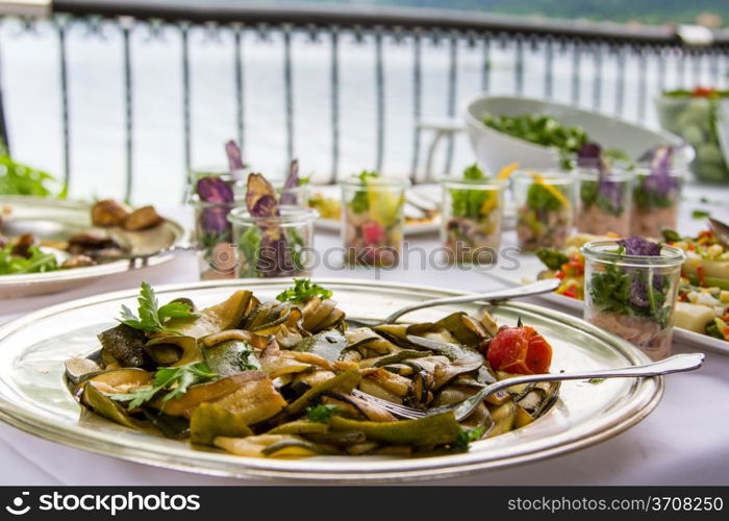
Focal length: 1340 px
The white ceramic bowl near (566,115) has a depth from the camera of 1.665 m.
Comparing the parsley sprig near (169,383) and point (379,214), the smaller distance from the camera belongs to the parsley sprig near (169,383).
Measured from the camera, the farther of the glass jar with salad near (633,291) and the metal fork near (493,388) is the glass jar with salad.
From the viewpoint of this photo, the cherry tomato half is 0.722 m away.
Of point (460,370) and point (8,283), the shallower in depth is point (460,370).
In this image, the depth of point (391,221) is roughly 1.078 m.
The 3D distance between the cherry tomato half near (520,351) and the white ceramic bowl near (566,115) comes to 0.984 m.
